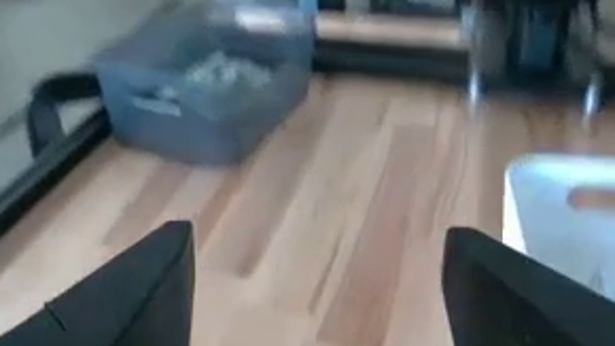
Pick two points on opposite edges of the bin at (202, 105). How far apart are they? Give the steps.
Physical size ≈ 19.8 cm
Opposite edges: (98, 80), (308, 80)
Size in pixels = 308 - 98 = 210 px
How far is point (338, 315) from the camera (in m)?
0.411
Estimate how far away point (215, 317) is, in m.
0.414
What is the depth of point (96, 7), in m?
3.802
